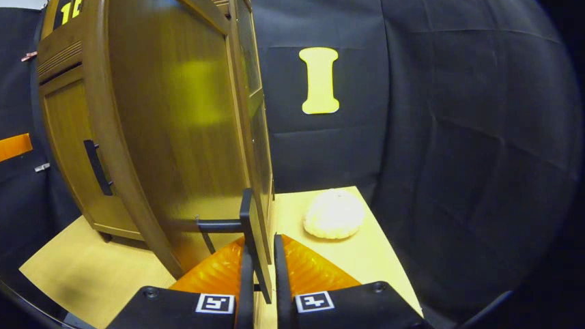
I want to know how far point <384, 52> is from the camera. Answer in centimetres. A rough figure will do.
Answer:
58
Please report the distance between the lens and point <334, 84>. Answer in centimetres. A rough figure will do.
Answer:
60
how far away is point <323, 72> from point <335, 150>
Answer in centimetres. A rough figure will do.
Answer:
28
